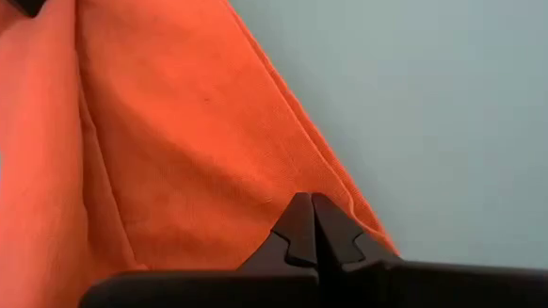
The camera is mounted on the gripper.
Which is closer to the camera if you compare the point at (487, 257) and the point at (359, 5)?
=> The point at (487, 257), by the look of it.
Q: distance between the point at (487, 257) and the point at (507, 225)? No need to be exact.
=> It comes to 15 millimeters.
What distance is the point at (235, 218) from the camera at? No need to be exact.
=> Looks like 126 millimeters.
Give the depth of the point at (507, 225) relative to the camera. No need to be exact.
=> 113 millimeters.
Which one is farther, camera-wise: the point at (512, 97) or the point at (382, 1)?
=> The more distant is the point at (382, 1).
